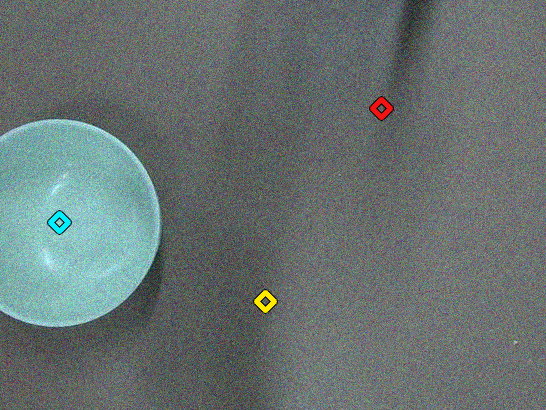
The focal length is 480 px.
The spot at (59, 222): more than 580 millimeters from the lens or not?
No

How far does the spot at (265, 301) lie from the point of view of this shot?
362 millimeters

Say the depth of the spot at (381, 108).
366 millimeters

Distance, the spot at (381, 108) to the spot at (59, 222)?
259 millimeters

